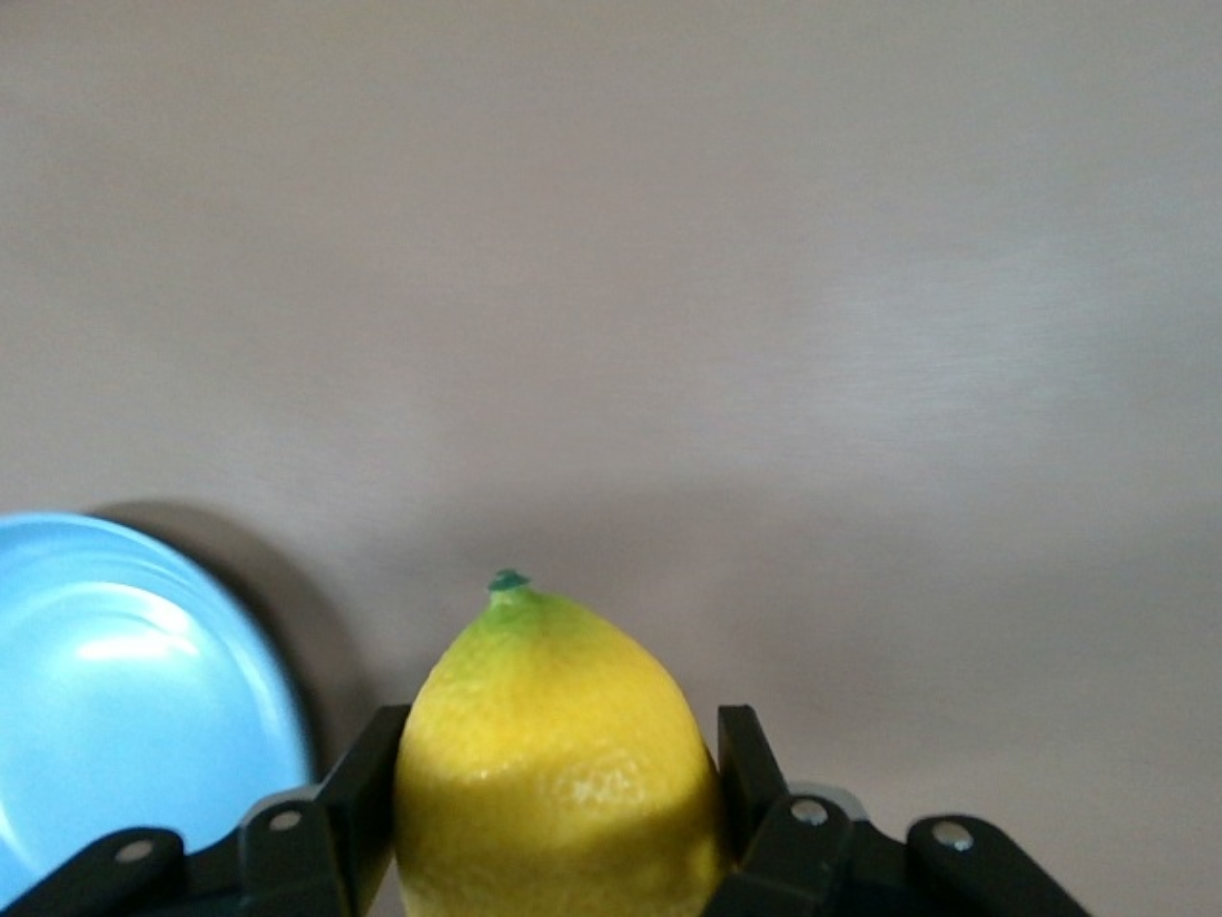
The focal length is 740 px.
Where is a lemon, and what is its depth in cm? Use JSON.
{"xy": [558, 793], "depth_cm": 11.9}
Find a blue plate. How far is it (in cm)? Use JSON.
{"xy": [149, 711], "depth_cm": 26.9}
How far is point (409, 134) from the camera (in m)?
0.259
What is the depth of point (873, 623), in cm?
24.0
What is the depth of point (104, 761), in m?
0.273
